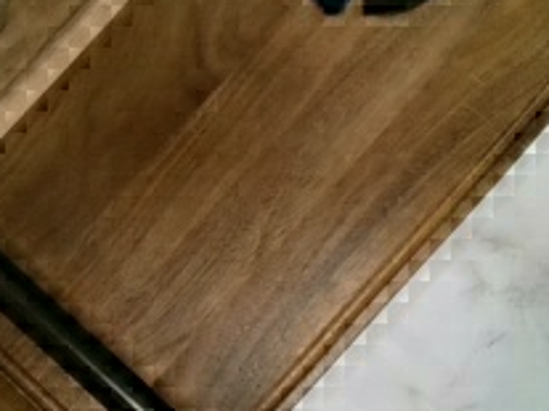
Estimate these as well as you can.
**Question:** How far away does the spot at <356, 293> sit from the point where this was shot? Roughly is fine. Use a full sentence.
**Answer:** The spot at <356, 293> has a depth from the camera of 45 cm.

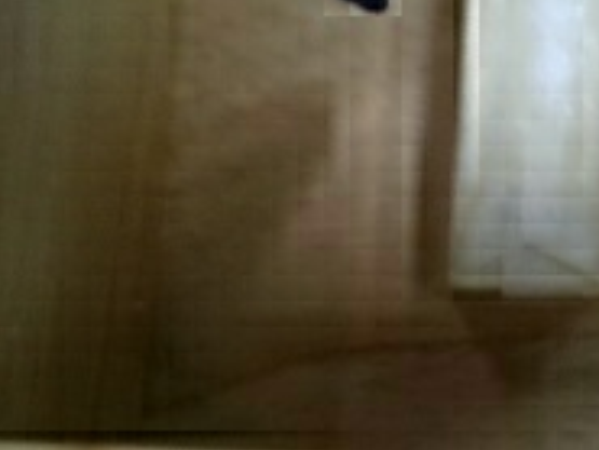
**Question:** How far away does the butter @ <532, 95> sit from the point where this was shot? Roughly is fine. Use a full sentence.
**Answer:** The butter @ <532, 95> has a depth from the camera of 18 cm.

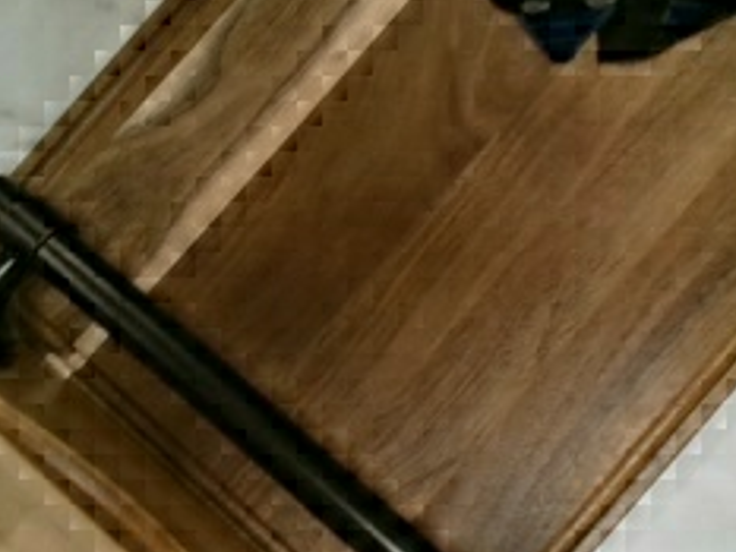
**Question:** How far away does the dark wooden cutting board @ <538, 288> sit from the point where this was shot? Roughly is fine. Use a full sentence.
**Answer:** The dark wooden cutting board @ <538, 288> has a depth from the camera of 43 cm.

